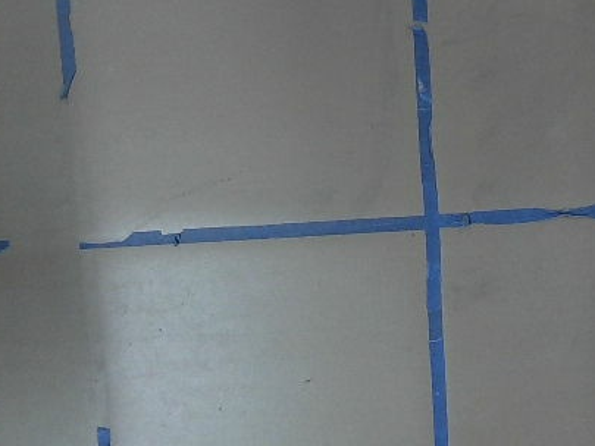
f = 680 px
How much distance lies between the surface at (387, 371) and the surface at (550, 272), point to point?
approximately 12.5 cm
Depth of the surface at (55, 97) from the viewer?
approximately 46.5 cm
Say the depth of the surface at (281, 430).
approximately 45.8 cm
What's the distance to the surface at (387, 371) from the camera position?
approximately 44.7 cm
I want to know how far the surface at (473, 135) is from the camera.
approximately 43.1 cm
